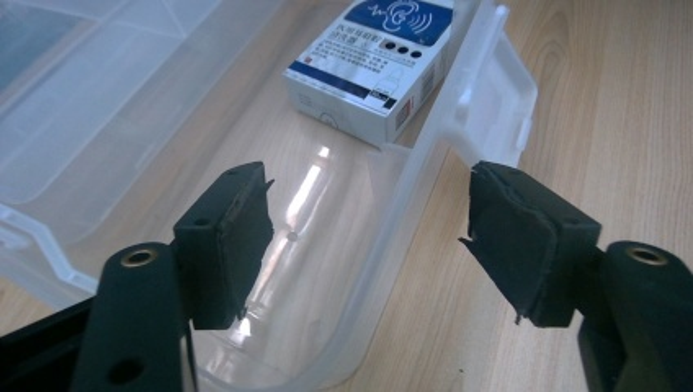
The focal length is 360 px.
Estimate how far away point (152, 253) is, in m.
0.072
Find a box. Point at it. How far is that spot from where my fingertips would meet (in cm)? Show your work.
Where the fingertips would meet: at (378, 202), depth ~ 11.2 cm
Box: at (366, 72), depth ~ 23.7 cm
Forward = object depth - fingertip depth = 23.7 - 11.2 = 12.5 cm
Right of the fingertips ~ 0.4 cm
Down from the fingertips ~ -8.5 cm
Total distance = sqrt(forward**2 + right**2 + down**2) = sqrt(12.5**2 + 0.4**2 + (-8.5)**2) = 15.1 cm
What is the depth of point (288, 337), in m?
0.199
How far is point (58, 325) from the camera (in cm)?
6.4
